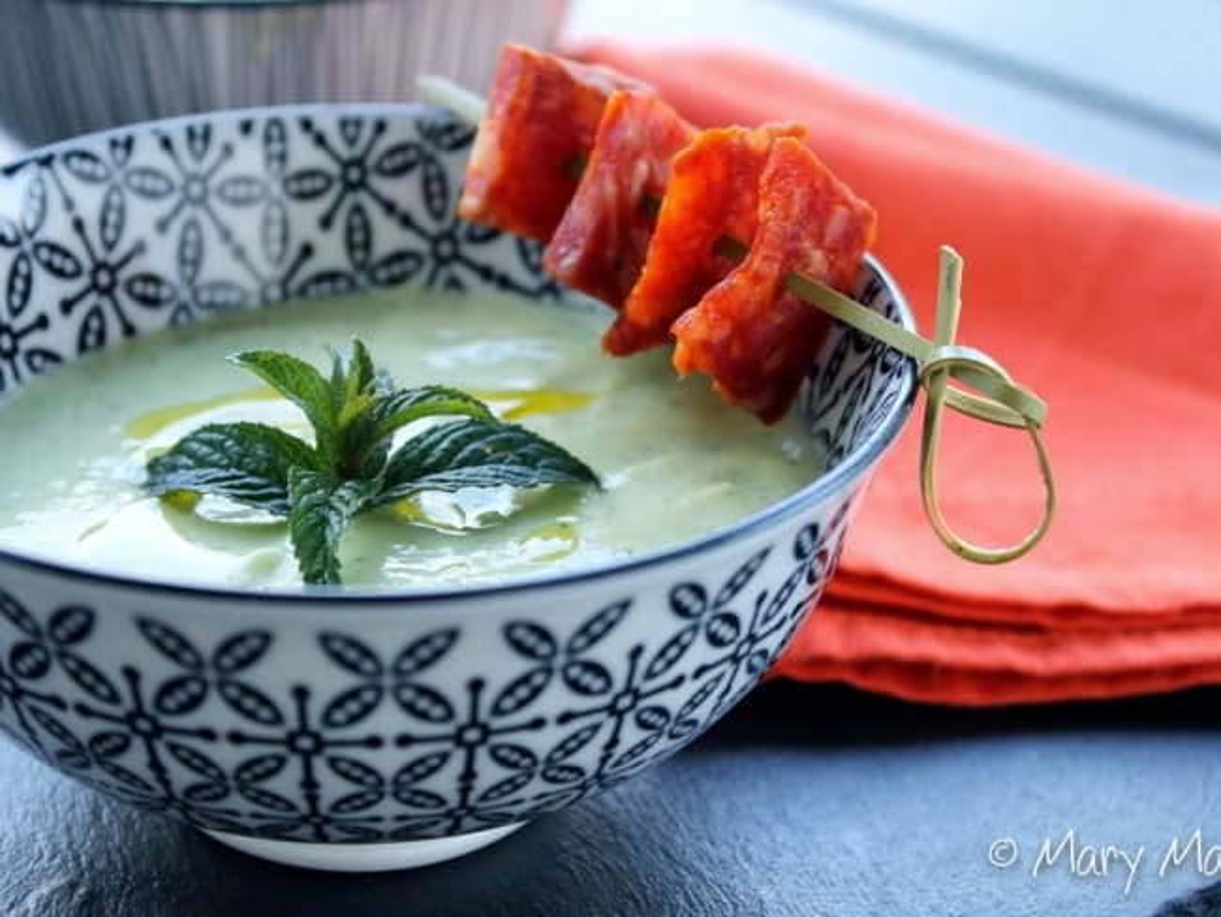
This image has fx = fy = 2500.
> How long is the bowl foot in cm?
4.5
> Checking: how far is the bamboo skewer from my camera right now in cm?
36.1
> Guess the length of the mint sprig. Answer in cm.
6.4
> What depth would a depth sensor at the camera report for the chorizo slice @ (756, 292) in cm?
38.2
